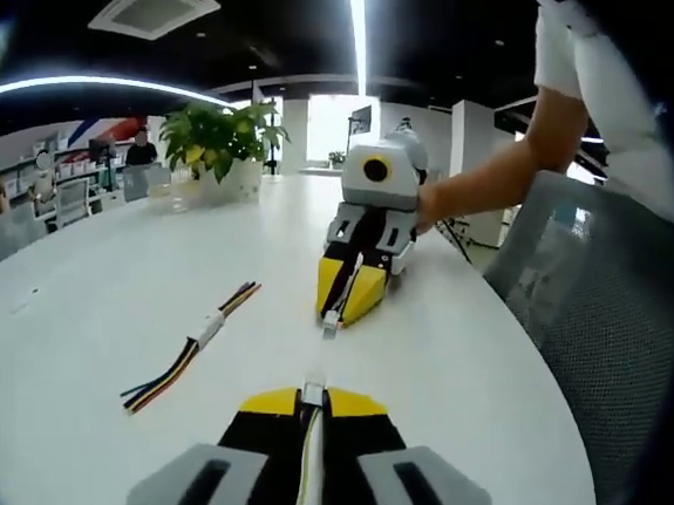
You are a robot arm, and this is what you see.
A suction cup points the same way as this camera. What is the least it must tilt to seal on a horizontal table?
69°
